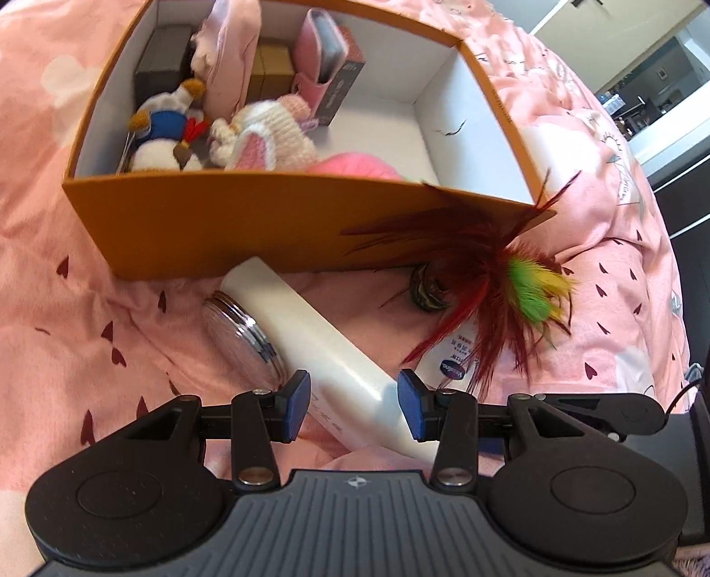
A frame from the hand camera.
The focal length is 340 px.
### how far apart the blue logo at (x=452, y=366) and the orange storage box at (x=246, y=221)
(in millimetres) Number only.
185

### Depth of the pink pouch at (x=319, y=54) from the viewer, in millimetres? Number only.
207

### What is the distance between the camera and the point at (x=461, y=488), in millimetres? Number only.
56

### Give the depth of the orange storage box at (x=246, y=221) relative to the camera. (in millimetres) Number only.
161

